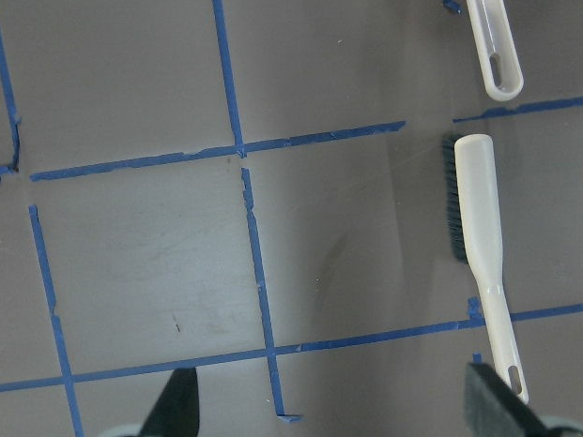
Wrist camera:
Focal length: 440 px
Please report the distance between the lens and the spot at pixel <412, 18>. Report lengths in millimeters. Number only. 467
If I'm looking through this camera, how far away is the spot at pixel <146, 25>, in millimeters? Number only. 466
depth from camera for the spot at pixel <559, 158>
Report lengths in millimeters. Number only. 486
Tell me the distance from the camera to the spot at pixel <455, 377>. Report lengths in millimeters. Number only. 516
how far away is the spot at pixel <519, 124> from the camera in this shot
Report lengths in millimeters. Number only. 481
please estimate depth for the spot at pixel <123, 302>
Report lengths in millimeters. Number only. 501
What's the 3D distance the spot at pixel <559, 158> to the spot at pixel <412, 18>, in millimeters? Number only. 226
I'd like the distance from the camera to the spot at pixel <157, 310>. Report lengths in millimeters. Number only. 503
